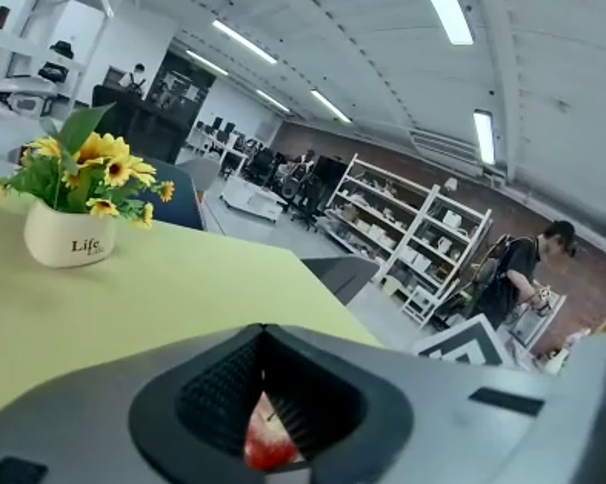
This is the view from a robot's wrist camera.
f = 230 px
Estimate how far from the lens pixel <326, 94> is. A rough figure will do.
About 14 feet
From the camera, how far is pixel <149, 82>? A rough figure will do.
About 11 feet
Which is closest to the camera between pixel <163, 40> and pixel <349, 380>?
Pixel <349, 380>
